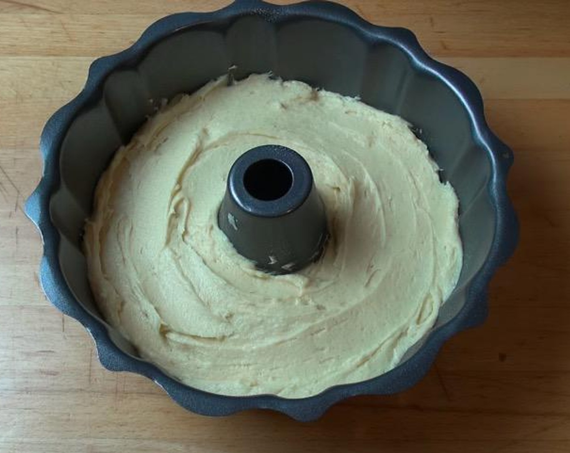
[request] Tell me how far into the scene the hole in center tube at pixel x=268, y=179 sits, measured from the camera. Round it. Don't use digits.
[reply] Fifty-nine centimetres
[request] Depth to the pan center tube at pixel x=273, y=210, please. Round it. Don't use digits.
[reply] Fifty-six centimetres
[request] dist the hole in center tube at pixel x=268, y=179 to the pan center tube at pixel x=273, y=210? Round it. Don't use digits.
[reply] Three centimetres
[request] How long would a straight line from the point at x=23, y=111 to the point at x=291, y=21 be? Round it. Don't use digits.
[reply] Seventeen centimetres
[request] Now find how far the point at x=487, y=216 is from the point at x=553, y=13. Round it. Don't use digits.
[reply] Seventeen centimetres
